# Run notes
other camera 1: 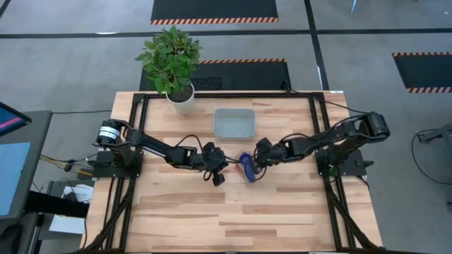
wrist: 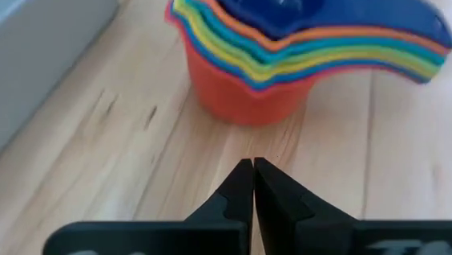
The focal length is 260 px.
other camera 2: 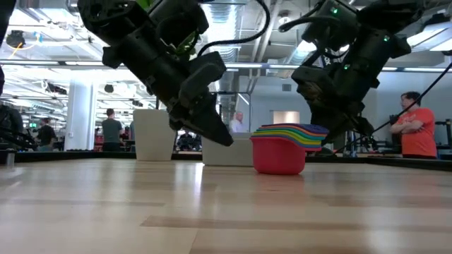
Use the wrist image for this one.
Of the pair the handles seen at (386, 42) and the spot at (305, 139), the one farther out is the spot at (305, 139).
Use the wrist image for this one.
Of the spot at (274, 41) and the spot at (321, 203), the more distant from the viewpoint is the spot at (274, 41).
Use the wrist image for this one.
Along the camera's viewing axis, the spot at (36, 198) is 14 cm out.
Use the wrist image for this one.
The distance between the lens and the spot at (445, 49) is 13 cm.
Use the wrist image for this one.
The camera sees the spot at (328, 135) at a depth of 17 cm.
